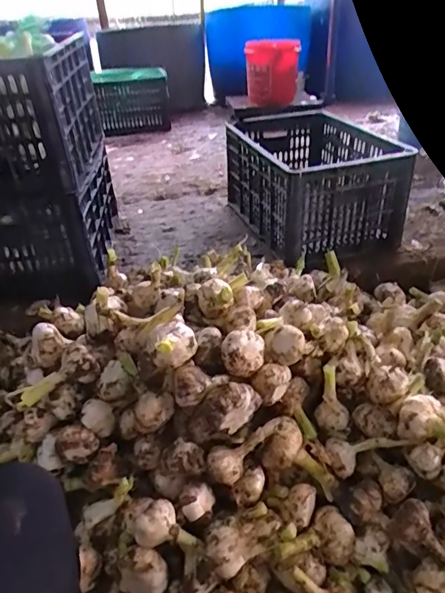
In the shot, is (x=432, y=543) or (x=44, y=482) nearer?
(x=44, y=482)

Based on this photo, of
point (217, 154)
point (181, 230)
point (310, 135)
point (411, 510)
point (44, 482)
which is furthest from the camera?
point (217, 154)

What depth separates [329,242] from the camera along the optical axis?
3.397 feet

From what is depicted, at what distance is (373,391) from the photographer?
1.808 ft

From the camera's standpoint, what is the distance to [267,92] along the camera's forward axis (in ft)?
7.777

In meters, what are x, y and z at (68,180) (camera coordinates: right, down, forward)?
(-0.303, -0.229, 0.894)

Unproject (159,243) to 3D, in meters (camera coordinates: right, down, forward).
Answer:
(-0.167, -0.138, 1.195)

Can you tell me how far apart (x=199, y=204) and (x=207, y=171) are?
15.02 inches

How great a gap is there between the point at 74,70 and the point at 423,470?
99.4cm

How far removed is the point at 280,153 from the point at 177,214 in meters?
0.378

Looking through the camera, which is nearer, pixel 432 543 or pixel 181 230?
pixel 432 543

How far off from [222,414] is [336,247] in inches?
25.59

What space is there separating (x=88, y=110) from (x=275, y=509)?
92.9 cm

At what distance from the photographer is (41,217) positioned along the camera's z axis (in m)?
0.911

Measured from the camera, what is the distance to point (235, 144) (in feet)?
3.970

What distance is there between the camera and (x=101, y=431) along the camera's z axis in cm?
54.5

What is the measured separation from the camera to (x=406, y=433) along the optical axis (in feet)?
1.660

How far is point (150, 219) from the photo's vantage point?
136.0cm

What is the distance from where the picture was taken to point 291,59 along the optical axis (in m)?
2.319

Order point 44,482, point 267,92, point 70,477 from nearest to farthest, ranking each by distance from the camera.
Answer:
point 44,482 < point 70,477 < point 267,92

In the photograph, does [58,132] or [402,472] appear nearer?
[402,472]

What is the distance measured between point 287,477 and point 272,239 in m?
0.668

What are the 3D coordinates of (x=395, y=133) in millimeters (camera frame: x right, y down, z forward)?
(809, -761, 2116)
